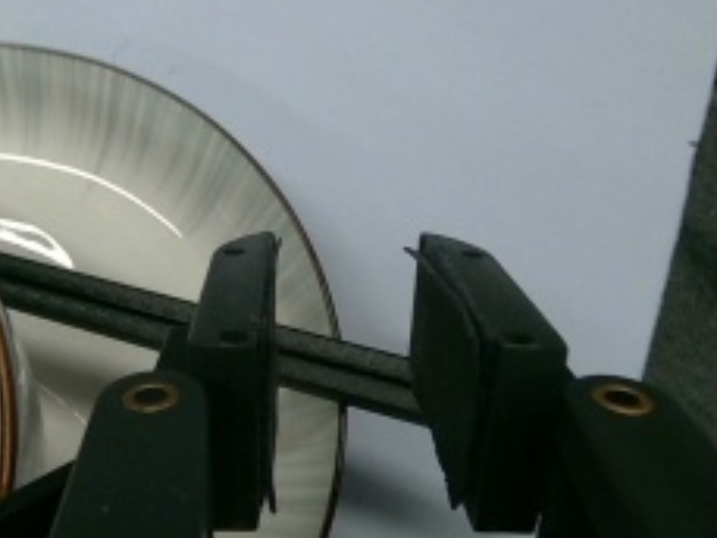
The plate at 92,157 or point 527,214: which one is farther away from the camera? Answer in a sentence. Comparing point 527,214 and the plate at 92,157, the more distant object is point 527,214.
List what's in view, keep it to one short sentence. A pale plate with a dark rim, black gripper jaws, a dark bar, a white surface and a dark grey area at the right edge.
what depth is the point at 345,361 at
Report lengths in cm. Answer in a sentence. The estimated depth of the point at 345,361 from the camera is 12.1 centimeters.
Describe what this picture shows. A black two-jaw gripper is open above a white surface, with a pale dark-rimmed plate partly in view on the left and a dark bar running behind the jaws.
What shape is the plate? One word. Round
How far away from the viewer does point 527,339 sit (cm)? Answer in a sentence. Looking through the camera, point 527,339 is about 7.8 centimeters away.
please estimate depth for point 167,283
Report lengths in cm. Answer in a sentence. The camera depth at point 167,283 is 16.2 centimeters.
